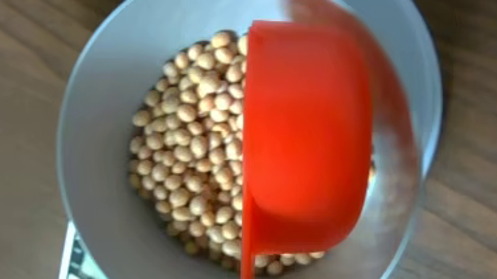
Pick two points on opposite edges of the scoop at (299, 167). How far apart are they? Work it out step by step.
Physical span ≈ 2.9 cm
Opposite edges: (244, 166), (368, 169)
Span in pixels = sqrt((368 - 244)^2 + (169 - 166)^2) = 124 px
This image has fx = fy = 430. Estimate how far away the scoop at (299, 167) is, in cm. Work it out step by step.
Depth = focal length * physical span / span in pixels = 430 * 2.9 / 124 = 10.1 cm
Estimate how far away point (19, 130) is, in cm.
26.3
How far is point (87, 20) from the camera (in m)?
0.236
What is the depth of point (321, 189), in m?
0.096
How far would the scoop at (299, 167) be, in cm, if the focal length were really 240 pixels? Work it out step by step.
Depth = focal length * physical span / span in pixels = 240 * 2.9 / 124 = 5.6 cm
